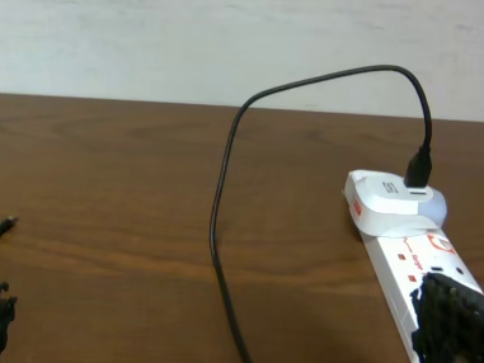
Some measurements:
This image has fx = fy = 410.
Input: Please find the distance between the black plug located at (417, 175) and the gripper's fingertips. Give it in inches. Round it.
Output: 12
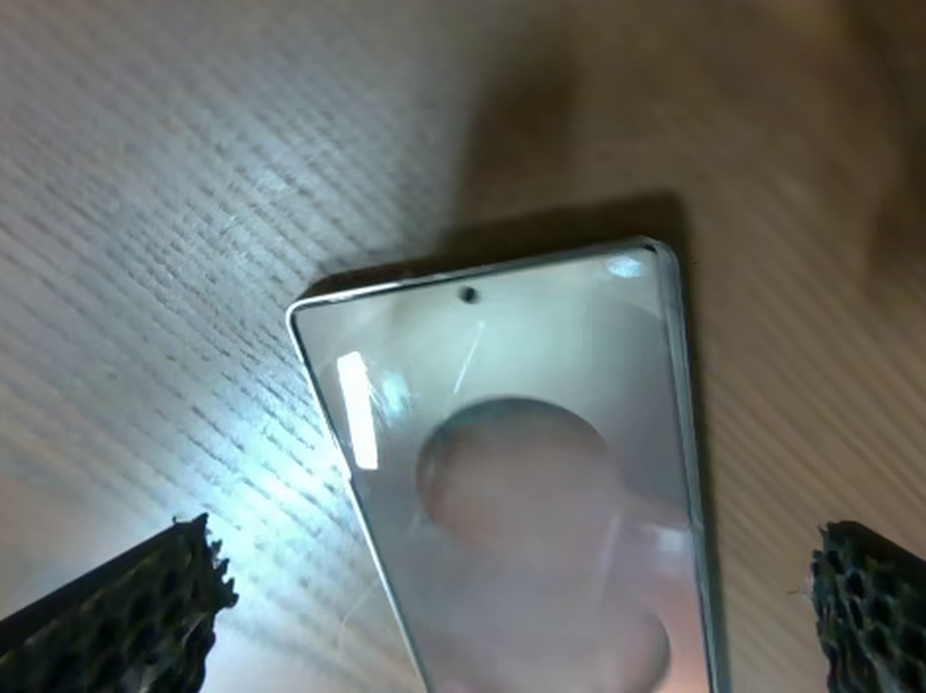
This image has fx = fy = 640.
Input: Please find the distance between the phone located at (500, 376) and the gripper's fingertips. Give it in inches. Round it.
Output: 2
